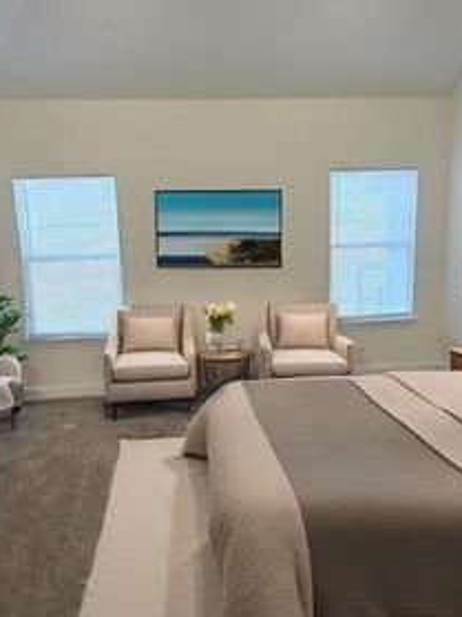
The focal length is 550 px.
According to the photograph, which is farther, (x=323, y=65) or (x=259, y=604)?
(x=323, y=65)

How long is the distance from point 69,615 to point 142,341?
2853 millimetres

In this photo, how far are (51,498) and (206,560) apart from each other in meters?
1.08

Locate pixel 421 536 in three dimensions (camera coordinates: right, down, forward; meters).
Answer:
(0.56, 0.67, 1.56)

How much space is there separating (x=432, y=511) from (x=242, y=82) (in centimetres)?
419

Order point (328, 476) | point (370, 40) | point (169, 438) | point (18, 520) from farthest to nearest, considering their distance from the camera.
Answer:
point (370, 40), point (169, 438), point (18, 520), point (328, 476)

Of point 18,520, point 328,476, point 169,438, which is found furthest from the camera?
point 169,438

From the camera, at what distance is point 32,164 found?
4891mm

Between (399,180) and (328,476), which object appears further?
(399,180)

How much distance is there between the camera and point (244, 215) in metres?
5.05

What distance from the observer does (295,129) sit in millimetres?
5078

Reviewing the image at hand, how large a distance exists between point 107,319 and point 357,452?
353cm

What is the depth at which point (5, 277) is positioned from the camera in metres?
4.95

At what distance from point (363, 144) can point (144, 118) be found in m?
2.00

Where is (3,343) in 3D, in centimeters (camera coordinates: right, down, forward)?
(-200, 33, 476)

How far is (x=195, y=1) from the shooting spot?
167 inches

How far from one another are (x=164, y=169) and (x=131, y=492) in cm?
303

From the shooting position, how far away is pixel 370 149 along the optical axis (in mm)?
5161

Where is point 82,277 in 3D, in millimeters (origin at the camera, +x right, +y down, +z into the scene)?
(-1380, -266, 5088)

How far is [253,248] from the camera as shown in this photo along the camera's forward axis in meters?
5.08

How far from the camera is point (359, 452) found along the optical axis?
6.60 feet

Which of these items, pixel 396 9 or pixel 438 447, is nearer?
pixel 438 447

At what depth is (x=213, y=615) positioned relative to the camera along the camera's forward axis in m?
1.95
